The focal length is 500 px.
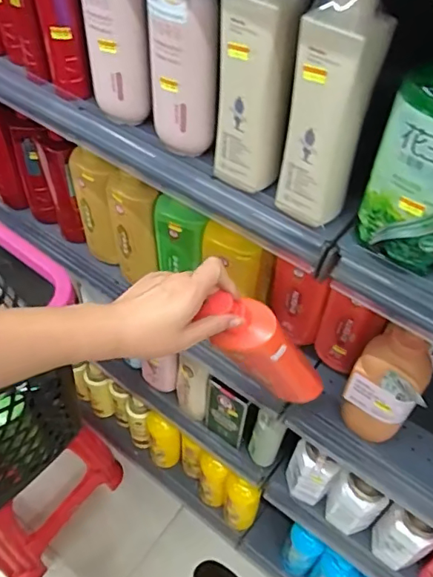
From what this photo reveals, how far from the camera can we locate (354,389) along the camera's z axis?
0.650 metres

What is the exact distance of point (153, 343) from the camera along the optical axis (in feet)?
1.542

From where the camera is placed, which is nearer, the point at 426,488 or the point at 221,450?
the point at 426,488

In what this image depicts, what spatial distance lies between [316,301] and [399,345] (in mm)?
166

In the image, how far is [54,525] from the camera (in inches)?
47.89

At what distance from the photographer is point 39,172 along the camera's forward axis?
89.5 centimetres

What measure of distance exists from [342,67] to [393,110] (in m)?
0.054

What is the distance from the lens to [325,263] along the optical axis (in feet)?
1.677

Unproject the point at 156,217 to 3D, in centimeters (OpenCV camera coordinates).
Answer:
(-8.6, -10.2, 74.0)

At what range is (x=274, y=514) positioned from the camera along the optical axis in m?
1.153

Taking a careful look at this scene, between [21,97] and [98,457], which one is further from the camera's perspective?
[98,457]

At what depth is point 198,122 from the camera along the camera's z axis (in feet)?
1.757

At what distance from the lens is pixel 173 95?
1.729 ft

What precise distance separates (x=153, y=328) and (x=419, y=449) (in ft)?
1.510

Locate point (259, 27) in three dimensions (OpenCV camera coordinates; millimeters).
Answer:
(36, -217, 423)

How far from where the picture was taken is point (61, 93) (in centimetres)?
65.4

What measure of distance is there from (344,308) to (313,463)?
0.339 meters

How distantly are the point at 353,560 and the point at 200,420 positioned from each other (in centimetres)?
39.9

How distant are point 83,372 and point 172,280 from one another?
88.0 centimetres

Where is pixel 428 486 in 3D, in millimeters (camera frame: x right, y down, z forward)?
(296, 276, 683)

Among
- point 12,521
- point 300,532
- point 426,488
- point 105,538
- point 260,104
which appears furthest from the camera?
point 105,538

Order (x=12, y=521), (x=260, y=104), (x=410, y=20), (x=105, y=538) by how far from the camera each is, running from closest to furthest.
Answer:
(x=410, y=20), (x=260, y=104), (x=12, y=521), (x=105, y=538)
